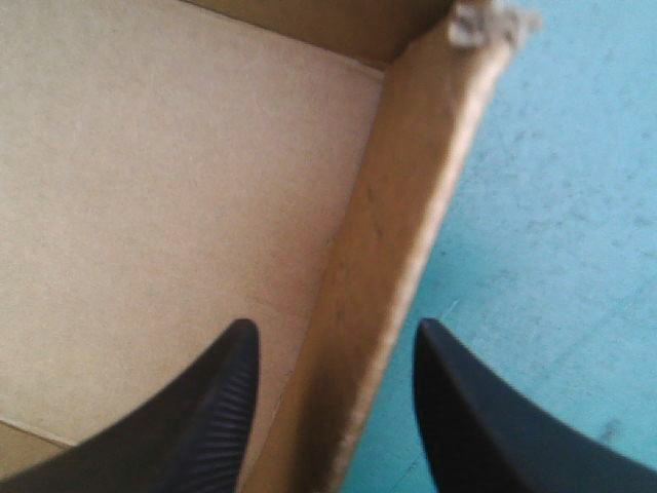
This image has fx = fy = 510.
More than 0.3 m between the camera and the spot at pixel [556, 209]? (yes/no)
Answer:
No
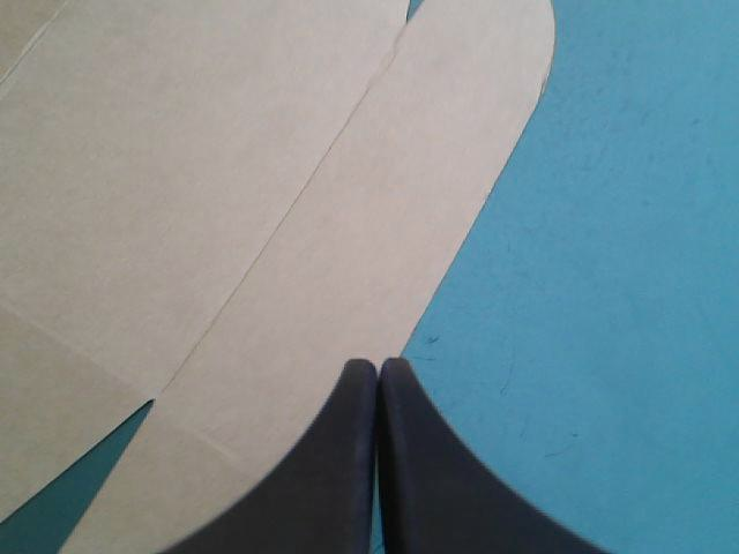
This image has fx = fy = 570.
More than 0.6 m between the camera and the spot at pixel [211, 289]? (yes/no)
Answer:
No
